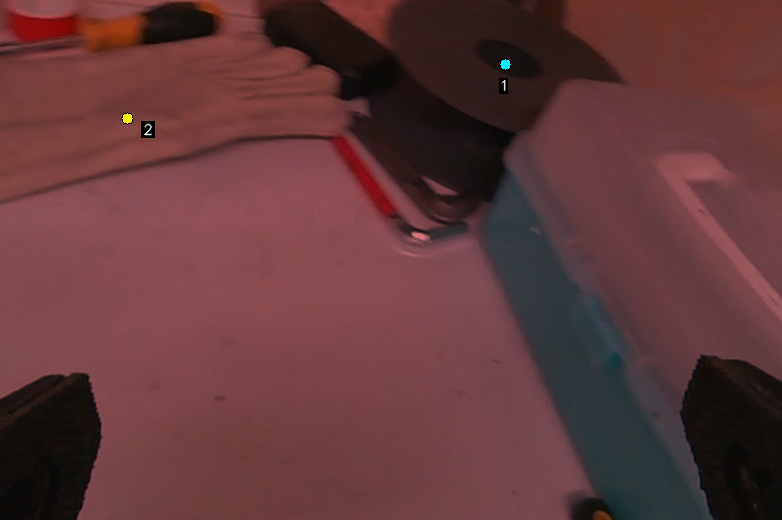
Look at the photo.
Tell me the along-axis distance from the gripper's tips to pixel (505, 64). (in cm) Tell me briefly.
Pixel (505, 64) lies ahead of the gripper tips, along the gripper axis, by 39.9 cm.
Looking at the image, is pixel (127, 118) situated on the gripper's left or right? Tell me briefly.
In the photo, pixel (127, 118) is found to the left of the gripper.
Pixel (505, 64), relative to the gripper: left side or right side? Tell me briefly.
Relative to my fingers, pixel (505, 64) is on my right.
